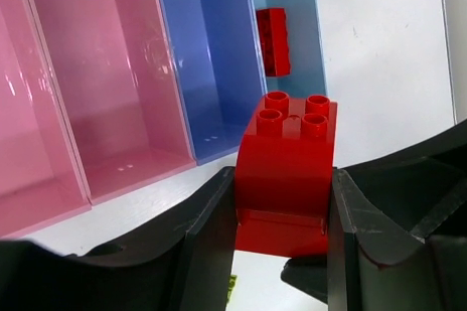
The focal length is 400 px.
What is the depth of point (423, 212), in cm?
19.6
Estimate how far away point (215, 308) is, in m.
0.107
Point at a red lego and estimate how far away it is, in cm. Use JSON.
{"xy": [284, 165], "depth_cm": 13.0}
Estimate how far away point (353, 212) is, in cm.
9.8
